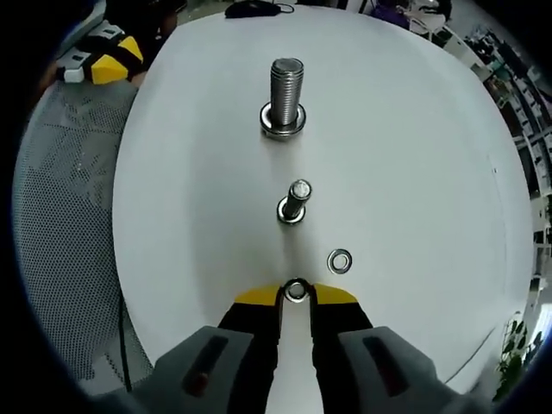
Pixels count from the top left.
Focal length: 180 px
Prompt: How far does the camera sit from the small stud at (295,201)? Use a full sentence.
Response: In this image, the depth of the small stud at (295,201) is roughly 7.9 centimeters.

Prompt: Compute the depth of the spot at pixel (386,117) in camera coordinates. Use a full sentence.
Response: Measured from the camera, the spot at pixel (386,117) is 15.8 centimeters away.

Prompt: The spot at pixel (417,224) is less than 29 centimeters from camera, true? Answer yes or no.
Response: yes

Prompt: Does the washer at (296,290) sit beyond the 6 centimeters mark from the camera? Answer yes or no.
Response: yes

